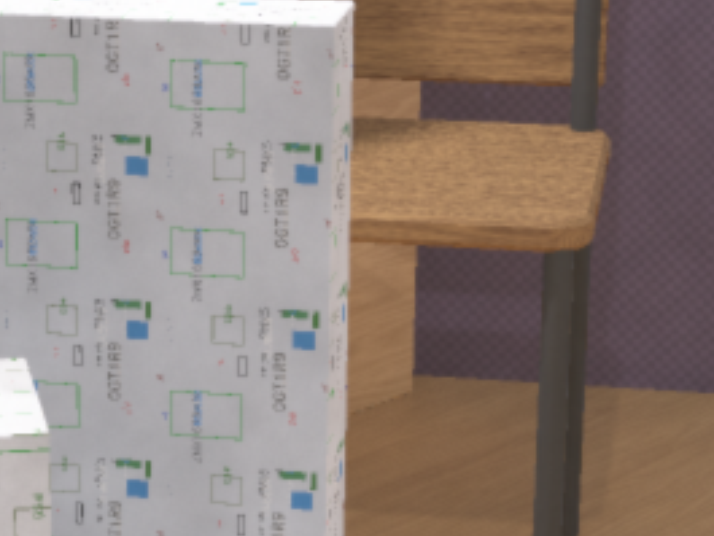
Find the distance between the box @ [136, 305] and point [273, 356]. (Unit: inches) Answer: ~2.4 inches
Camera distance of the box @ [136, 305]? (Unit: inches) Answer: ~46.3 inches
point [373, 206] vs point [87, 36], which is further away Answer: point [373, 206]
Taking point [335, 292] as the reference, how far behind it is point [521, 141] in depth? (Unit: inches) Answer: ~69.4 inches
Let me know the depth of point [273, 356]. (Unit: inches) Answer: ~46.2 inches
